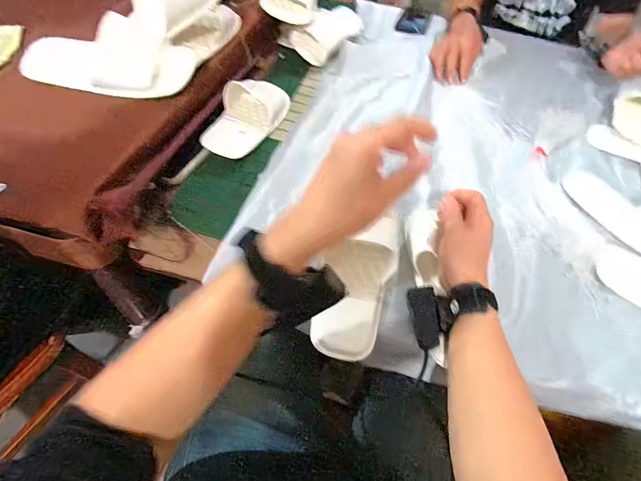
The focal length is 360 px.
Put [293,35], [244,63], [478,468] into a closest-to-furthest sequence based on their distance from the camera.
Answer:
[478,468]
[244,63]
[293,35]

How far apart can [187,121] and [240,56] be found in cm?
19.8

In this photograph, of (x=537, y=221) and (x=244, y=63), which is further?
(x=244, y=63)

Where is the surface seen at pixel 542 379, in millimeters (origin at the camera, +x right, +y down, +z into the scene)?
(270, 169, 437)

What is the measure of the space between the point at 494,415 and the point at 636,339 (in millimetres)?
260

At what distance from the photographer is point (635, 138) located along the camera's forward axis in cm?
69.1

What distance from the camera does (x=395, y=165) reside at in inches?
11.42

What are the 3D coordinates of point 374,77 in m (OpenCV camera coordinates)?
(0.114, -0.345, 0.769)

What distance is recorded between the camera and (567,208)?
57.8cm

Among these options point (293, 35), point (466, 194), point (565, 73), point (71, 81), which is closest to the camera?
point (466, 194)

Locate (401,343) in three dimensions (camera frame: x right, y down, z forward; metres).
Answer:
(0.097, 0.123, 0.432)

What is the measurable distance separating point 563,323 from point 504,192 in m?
0.231

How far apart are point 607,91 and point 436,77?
1.333ft

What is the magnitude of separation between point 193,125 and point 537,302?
560mm

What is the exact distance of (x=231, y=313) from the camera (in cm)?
30.6

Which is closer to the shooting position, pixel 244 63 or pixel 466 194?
pixel 466 194

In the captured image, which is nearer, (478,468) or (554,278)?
(478,468)

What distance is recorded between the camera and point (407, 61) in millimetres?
790

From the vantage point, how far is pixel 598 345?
442 mm

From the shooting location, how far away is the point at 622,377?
0.425m

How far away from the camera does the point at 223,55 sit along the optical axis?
61.0cm

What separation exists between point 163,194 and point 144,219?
0.055 meters

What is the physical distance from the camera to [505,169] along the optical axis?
2.062 feet
